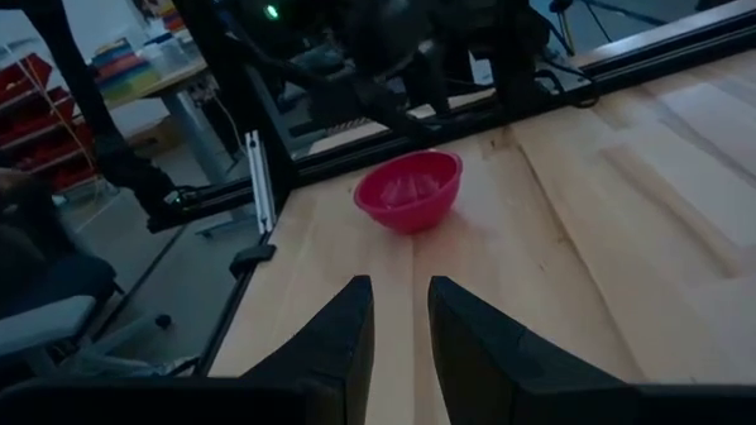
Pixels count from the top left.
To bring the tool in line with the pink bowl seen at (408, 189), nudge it right.
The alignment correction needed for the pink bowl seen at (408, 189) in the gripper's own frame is 4.7cm to the right and 7.2cm down.
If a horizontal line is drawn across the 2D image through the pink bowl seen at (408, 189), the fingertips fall below it.
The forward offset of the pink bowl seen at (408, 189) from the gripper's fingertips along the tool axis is 35.1cm.
